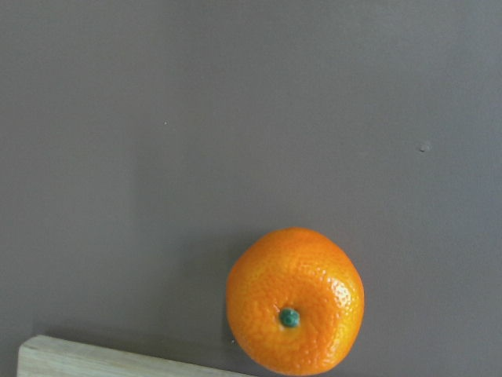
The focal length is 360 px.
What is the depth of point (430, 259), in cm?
21.3
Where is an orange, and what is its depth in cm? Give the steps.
Position in the image: (295, 294)
Edge pixels: (226, 301), (363, 301)
Apparent span = 363 − 226 = 137 px
Real span ≈ 6.8 cm
Depth = focal length × real span / apparent span = 360 × 6.8 / 137 = 17.9 cm
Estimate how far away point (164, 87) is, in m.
0.232
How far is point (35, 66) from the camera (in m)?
0.244
